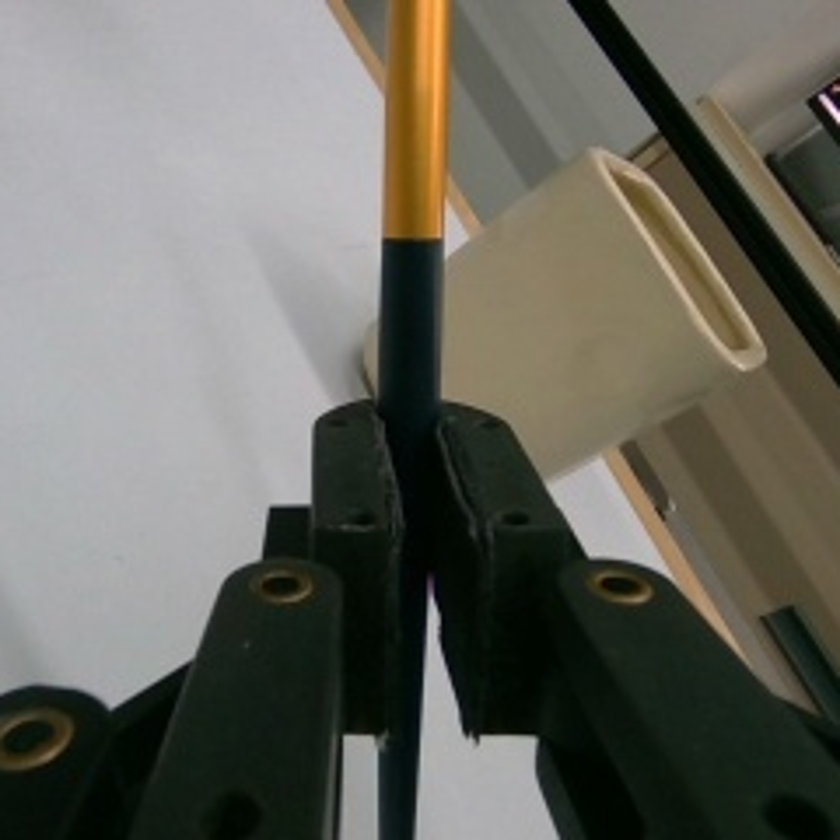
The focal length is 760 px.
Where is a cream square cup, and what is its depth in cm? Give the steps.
Pixel: (572, 316)
Endpoints: (501, 214), (647, 427)
Size in pixels = √((647 - 501)² + (427 - 214)²) = 258 px
True size ≈ 8.0 cm
Depth = focal length · true size / size in pixels = 760 · 8.0 / 258 = 23.6 cm
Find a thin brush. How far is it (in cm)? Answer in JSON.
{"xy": [411, 211], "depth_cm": 8.4}
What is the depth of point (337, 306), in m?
0.296
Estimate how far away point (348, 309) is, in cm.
30.1
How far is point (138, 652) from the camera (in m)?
0.161
